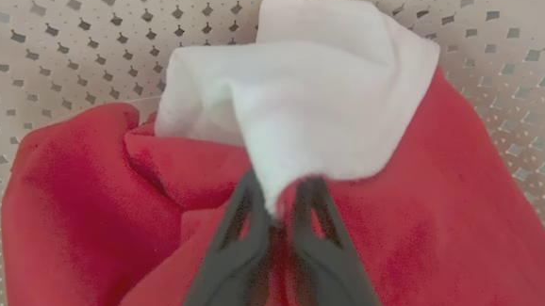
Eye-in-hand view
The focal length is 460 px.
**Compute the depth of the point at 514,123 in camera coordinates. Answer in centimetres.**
That's 19.6 centimetres.

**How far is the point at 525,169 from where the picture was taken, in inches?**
It's 7.8 inches away.

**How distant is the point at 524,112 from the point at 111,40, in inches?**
Estimated: 6.8 inches.

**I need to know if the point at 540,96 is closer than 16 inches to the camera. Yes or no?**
Yes.

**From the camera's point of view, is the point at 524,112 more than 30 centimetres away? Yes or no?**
No.

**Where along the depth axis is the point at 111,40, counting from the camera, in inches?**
Roughly 7.2 inches from the viewpoint.

